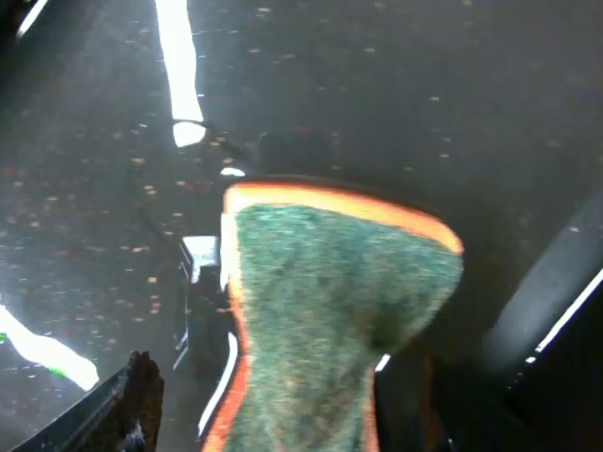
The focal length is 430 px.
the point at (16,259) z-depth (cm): 12.0
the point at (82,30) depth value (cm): 11.4
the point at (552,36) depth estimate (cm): 11.9
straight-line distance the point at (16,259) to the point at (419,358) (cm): 12.0
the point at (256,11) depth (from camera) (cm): 11.5
